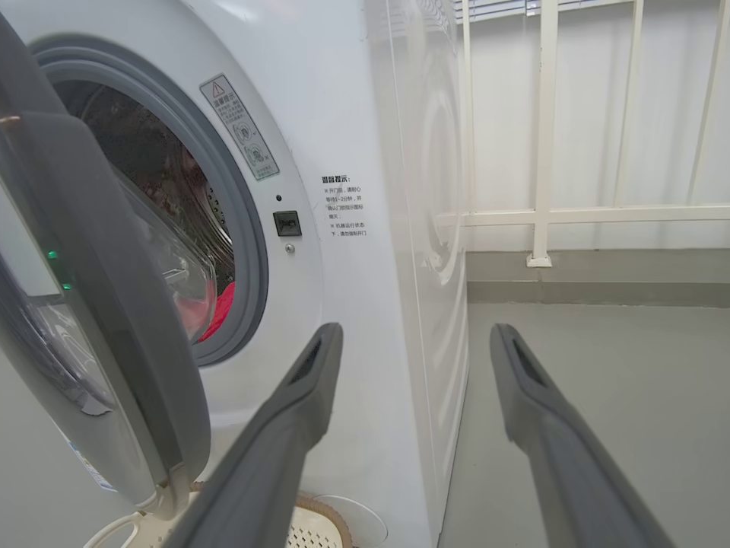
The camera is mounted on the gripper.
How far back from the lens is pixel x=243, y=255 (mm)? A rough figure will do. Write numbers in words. Three hundred fifty-nine millimetres
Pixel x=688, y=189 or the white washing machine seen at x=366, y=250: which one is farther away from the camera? Pixel x=688, y=189
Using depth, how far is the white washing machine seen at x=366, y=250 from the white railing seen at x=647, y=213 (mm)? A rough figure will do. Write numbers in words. One thousand ninety-eight millimetres
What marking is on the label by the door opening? It has a red warning triangle, Chinese text and small drawings.
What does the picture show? A two-fingered gripper is in front of a white front-loading washing machine with its round door open, beside a grey floor and a white railing.
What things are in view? A white washing machine with an open door, something red in its drum, a cream basket, a white railing, a grey floor and two gripper fingers.
